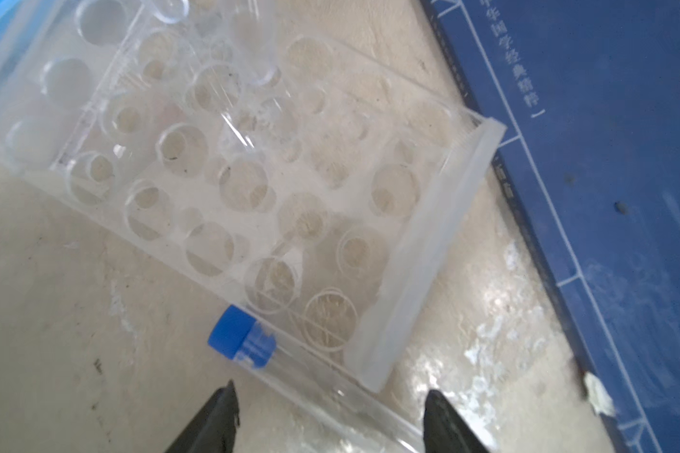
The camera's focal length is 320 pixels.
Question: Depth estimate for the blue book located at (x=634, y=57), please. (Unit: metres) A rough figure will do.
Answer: 0.11 metres

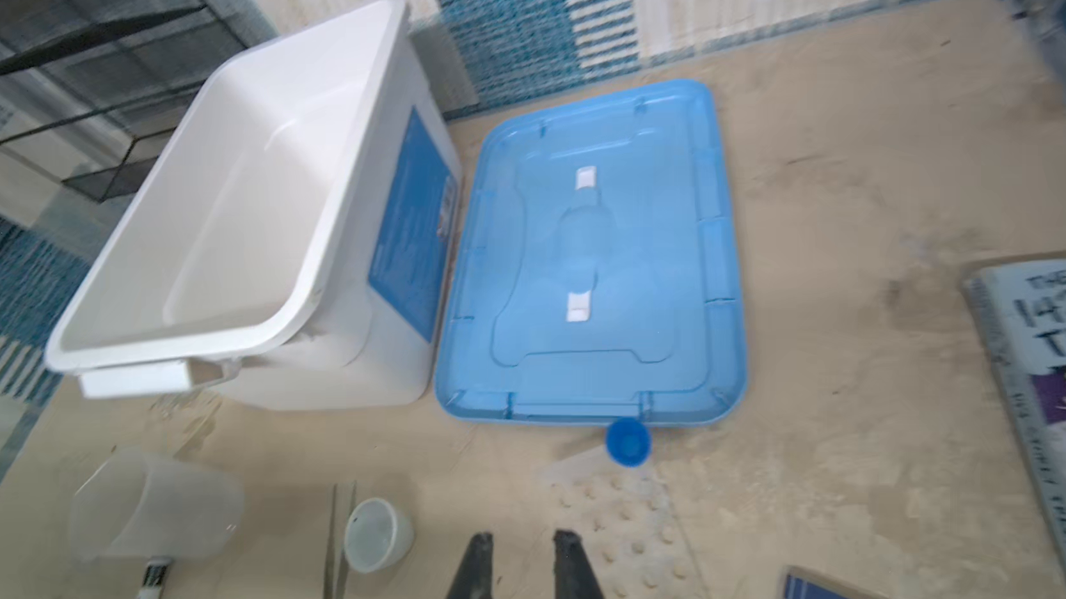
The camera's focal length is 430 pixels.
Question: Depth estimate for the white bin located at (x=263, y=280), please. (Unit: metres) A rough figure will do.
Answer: 0.46 metres

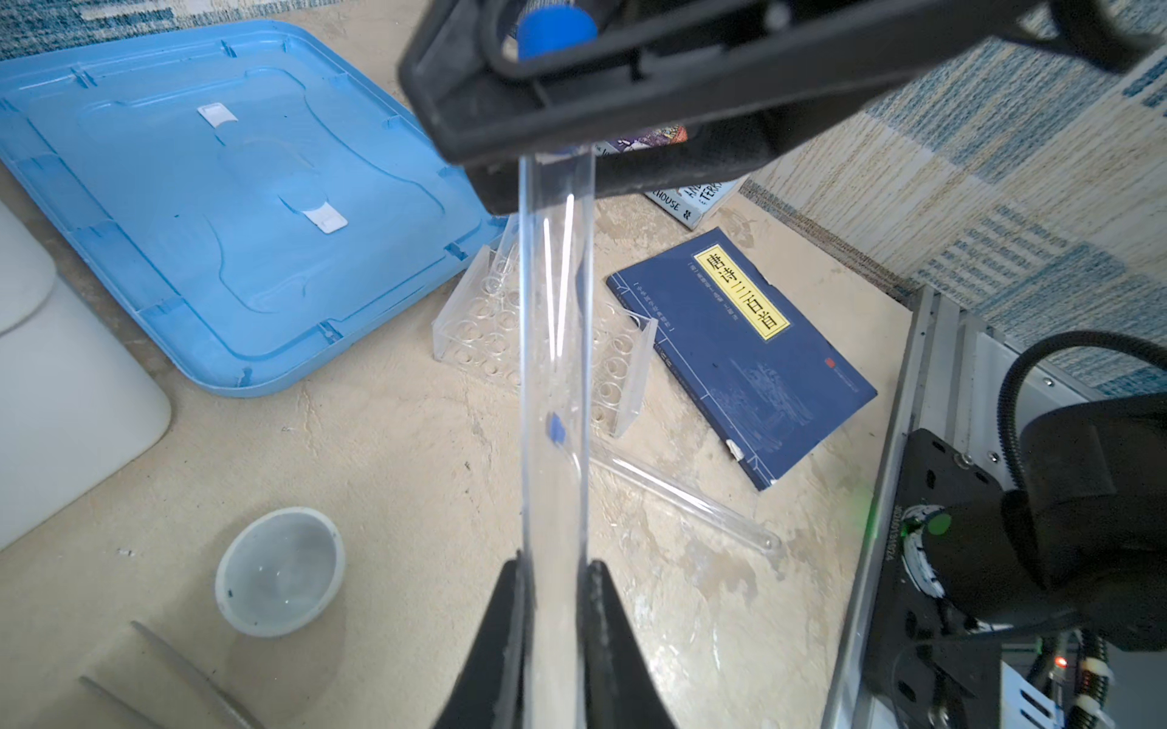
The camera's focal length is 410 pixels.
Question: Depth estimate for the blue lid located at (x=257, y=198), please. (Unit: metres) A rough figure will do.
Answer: 0.30 metres

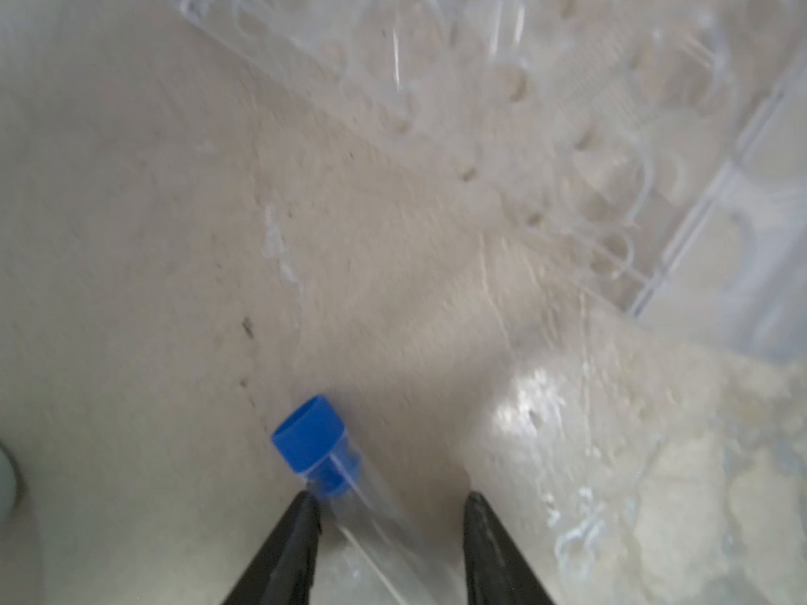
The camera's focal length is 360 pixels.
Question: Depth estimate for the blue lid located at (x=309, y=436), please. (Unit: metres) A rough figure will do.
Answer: 0.09 metres

